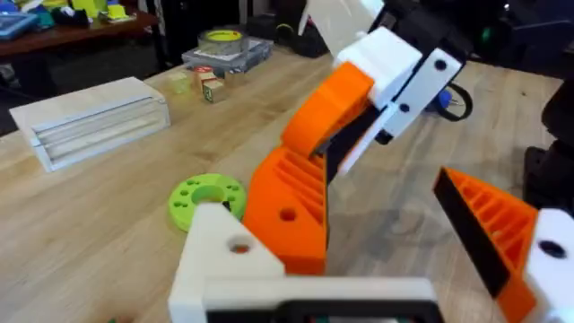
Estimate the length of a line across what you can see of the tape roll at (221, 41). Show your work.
Real size ≈ 10.2 cm
Edge pixels: (198, 42), (245, 42)
Apparent size = 245 - 198 = 47 px
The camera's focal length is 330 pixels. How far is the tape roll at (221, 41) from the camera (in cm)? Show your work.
Distance = focal length × real size / apparent size = 330 × 10.2 / 47 = 71.6 cm
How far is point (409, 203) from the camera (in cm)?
41.5
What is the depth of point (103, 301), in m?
0.299
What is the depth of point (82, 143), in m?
0.474
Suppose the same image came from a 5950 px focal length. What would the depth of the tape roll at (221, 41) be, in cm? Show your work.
Distance = focal length × real size / apparent size = 5950 × 10.2 / 47 = 1291.3 cm
